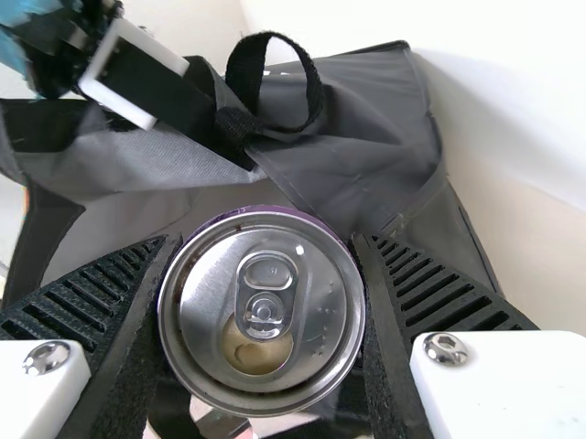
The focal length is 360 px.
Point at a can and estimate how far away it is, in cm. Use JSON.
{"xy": [261, 306], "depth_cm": 9.0}
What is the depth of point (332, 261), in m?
0.096
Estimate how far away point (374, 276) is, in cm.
9.3
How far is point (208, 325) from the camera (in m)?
0.093
